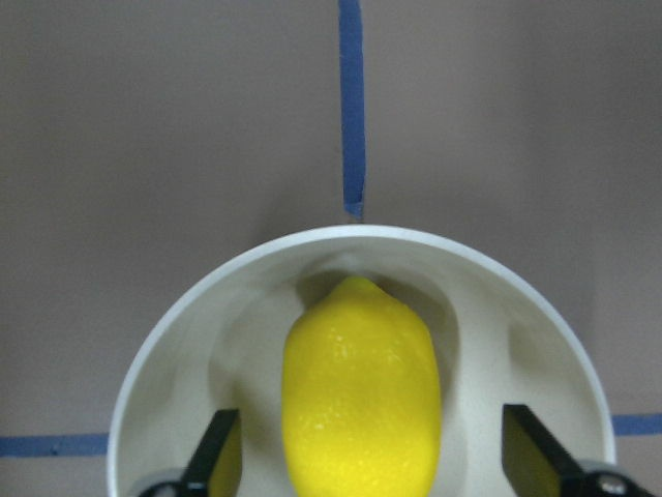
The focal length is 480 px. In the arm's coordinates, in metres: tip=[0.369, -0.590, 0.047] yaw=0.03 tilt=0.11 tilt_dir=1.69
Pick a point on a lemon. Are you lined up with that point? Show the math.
Lemon: pixel (362, 413)
Going straight down, the gripper lands at: (368, 421)
Error right in the image ~ -0.002 m
Error up in the image ~ 0.003 m
Image right, in the arm's axes = (cos(yaw), sin(yaw)) = (cos(0.03), sin(0.03)) = (1.000, 0.030)
Image up, in the arm's axes = (-sin(yaw), cos(yaw)) = (-0.030, 1.000)
Move = error right * image right + error up * image up = -0.002 * (1.000, 0.030) + 0.003 * (-0.030, 1.000) = (-0.002, 0.003) m
Goal = tip + move = (0.369, -0.590) + (-0.002, 0.003) = (0.367, -0.587) m
Distance to move = sqrt((-0.002)**2 + 0.003**2) = 0.004 m
Lined up (within 0.02 m)? 0.004 < 0.02, so yes
